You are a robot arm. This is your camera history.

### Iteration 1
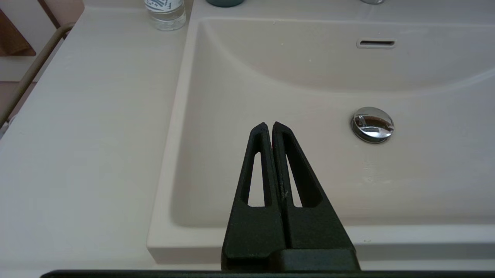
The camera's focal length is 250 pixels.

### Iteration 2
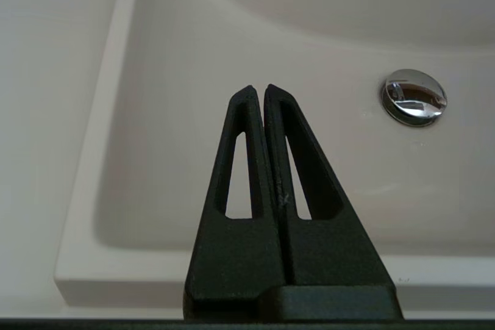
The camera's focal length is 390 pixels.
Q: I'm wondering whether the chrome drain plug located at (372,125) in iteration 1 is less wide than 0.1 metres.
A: Yes
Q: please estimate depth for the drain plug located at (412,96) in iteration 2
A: 0.431 metres
